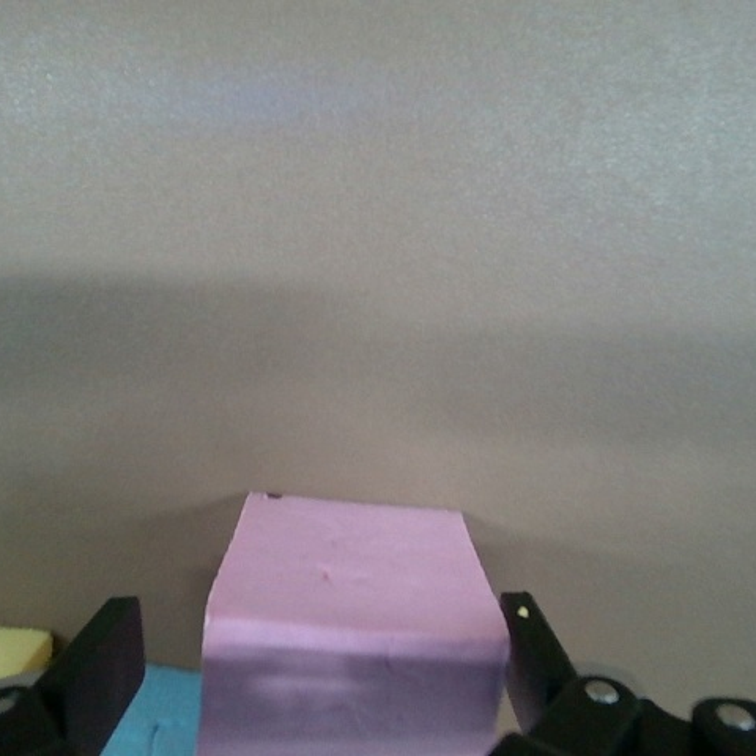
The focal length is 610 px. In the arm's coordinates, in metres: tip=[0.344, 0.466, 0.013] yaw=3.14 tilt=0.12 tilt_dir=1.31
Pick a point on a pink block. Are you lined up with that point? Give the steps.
Pink block: pixel (356, 641)
Going straight down, the gripper lands at: (322, 602)
Error right in the image ≈ 0.010 m
Error up in the image ≈ 0.017 m (measured in the arm's xy plane; from this camera angle, the point appears below the landing spot)
Image right, in the arm's axes = (cos(yaw), sin(yaw)) = (cos(3.14), sin(3.14)) = (-1.000, 0.002)
Image up, in the arm's axes = (-sin(yaw), cos(yaw)) = (-0.002, -1.000)
Move = error right × image right + error up × image up = 0.010 × (-1.000, 0.002) + 0.017 × (-0.002, -1.000) = (-0.010, -0.017) m
New position = tip + move = (0.344, 0.466) + (-0.010, -0.017) = (0.334, 0.449) m
Distance to move = √((-0.010)² + (-0.017)²) = 0.01972 m
Lined up (within 0.02 m)? 0.01972 < 0.02, so yes
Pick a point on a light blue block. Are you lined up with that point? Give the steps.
Light blue block: pixel (158, 725)
Going straight down, the gripper lands at: (322, 602)
Error right in the image ≈ -0.043 m
Error up in the image ≈ -0.027 m
Image right, in the arm's axes = (cos(yaw), sin(yaw)) = (cos(3.14), sin(3.14)) = (-1.000, 0.002)
Image up, in the arm's axes = (-sin(yaw), cos(yaw)) = (-0.002, -1.000)
Move = error right × image right + error up × image up = -0.043 × (-1.000, 0.002) + (-0.027) × (-0.002, -1.000) = (0.043, 0.027) m
New position = tip + move = (0.344, 0.466) + (0.043, 0.027) = (0.387, 0.493) m
Distance to move = √(0.043² + 0.027²) = 0.051 m
Lined up (within 0.02 m)? 0.051 ≥ 0.02, so no
